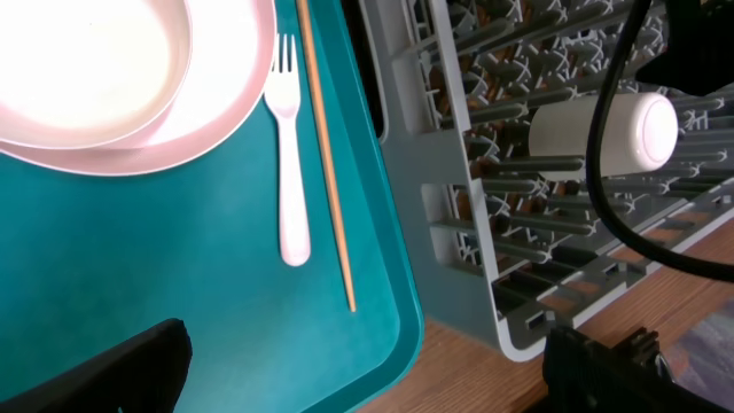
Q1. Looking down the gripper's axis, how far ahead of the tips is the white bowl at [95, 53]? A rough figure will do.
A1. Roughly 158 millimeters.

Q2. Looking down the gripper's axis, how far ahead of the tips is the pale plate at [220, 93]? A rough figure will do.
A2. Roughly 178 millimeters.

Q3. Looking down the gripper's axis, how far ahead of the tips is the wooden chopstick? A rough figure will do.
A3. Roughly 223 millimeters.

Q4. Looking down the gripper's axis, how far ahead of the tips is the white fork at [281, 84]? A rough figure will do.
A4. Roughly 197 millimeters.

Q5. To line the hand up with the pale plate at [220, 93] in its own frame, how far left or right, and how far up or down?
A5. 95 millimeters left, then 33 millimeters up.

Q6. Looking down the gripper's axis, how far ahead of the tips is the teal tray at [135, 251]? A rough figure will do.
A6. Roughly 125 millimeters.

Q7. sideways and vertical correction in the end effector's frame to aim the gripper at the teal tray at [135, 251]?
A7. 145 millimeters left, then 55 millimeters down.

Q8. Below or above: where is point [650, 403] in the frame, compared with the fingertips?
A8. Below.

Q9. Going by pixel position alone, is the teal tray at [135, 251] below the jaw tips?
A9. No.

